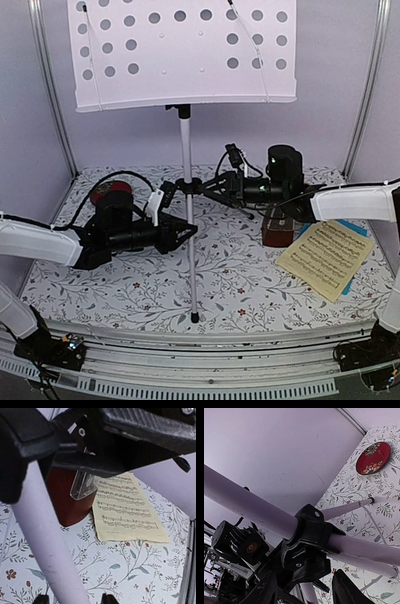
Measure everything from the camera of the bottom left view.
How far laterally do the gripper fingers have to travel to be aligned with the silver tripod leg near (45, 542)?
10 millimeters to the left
